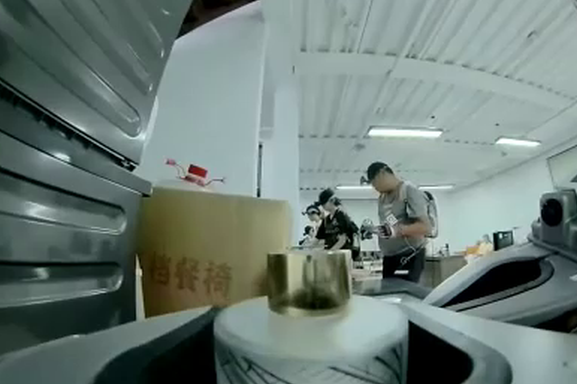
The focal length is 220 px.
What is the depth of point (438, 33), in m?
1.646
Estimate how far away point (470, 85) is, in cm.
204.6
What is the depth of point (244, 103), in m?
1.256
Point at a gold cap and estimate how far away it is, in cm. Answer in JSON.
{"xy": [305, 281], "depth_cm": 7.4}
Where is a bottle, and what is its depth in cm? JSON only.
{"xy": [311, 359], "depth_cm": 5.6}
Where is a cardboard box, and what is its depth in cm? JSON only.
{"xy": [205, 247], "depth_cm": 55.0}
